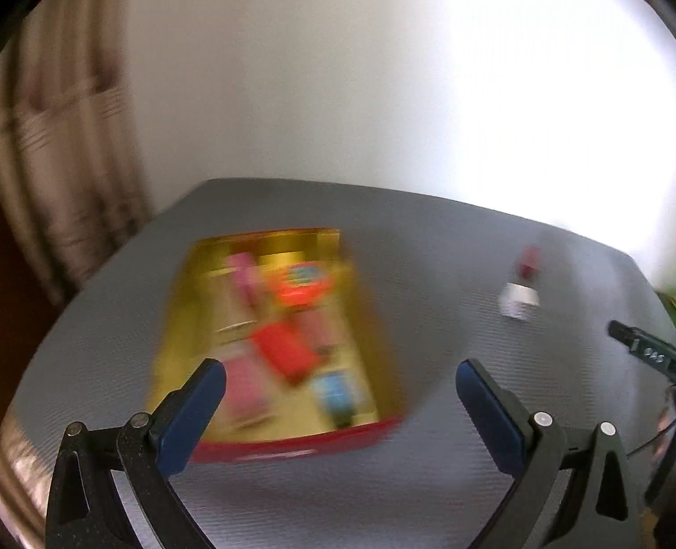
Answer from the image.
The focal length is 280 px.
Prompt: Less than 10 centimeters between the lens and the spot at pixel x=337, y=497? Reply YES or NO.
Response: NO

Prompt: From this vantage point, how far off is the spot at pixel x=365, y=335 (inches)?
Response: It's 8.5 inches away.

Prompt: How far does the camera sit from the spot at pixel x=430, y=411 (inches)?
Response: Maybe 8.0 inches.

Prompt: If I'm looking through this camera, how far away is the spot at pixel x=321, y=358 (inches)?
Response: About 9.5 inches from the camera.

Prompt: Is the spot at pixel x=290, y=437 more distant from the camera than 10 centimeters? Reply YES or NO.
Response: YES

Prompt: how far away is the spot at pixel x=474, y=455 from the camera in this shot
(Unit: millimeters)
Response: That's 168 millimeters.

